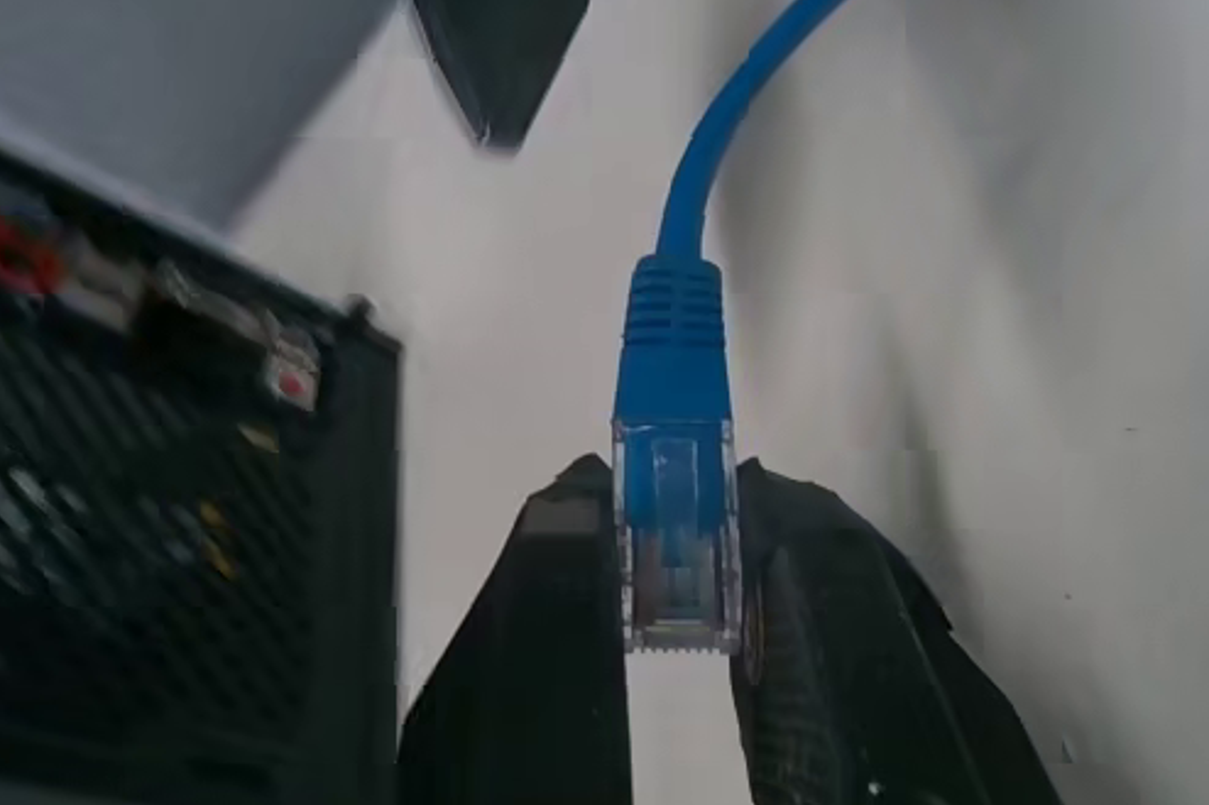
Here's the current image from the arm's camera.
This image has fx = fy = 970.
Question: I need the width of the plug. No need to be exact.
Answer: ~1 cm

